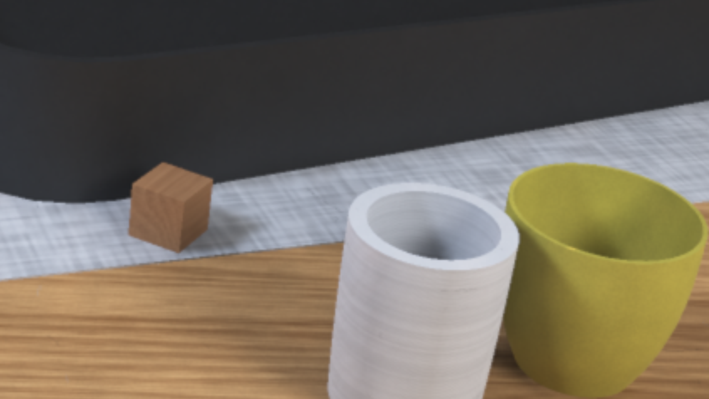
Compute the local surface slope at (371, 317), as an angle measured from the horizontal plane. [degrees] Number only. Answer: 89
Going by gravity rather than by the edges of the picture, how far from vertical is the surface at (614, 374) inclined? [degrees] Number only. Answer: 21
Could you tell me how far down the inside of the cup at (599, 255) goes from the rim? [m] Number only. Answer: 0.049
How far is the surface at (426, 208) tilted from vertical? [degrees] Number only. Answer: 0
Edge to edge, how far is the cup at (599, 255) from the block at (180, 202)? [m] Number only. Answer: 0.098
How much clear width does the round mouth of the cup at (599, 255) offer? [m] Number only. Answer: 0.055
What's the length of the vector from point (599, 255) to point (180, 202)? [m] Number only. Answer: 0.131
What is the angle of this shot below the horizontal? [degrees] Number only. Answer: 28
